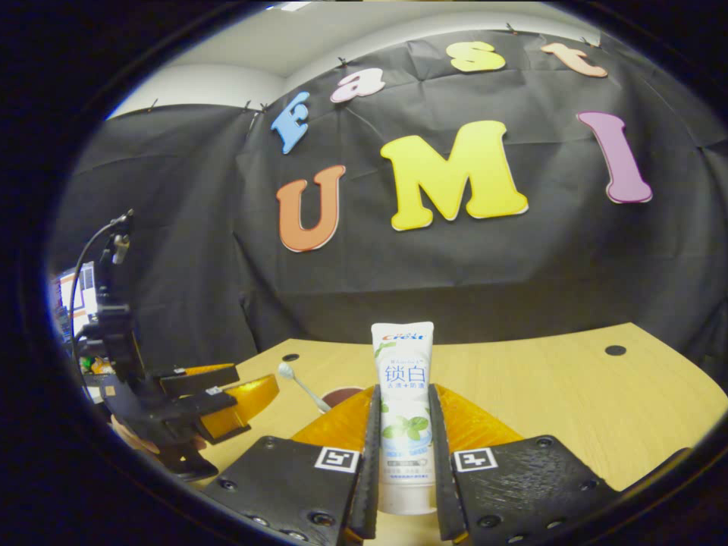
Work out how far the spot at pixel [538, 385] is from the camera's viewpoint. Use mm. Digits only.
288

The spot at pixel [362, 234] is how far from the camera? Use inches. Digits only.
26.5

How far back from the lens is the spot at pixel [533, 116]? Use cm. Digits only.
37.6

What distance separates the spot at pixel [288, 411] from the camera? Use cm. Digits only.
35.5

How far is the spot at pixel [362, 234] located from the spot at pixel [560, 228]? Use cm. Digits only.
50.8

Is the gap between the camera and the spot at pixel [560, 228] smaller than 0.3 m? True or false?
False

